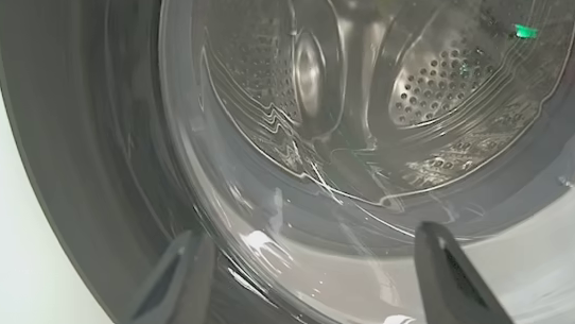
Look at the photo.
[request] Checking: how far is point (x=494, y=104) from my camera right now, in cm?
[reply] 34.9
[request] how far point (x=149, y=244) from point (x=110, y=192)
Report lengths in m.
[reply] 0.040
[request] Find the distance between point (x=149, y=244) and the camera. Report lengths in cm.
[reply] 33.3
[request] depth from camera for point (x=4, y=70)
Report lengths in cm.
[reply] 28.4
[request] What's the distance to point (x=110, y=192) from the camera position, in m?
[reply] 0.323
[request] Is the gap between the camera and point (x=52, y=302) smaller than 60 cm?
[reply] Yes
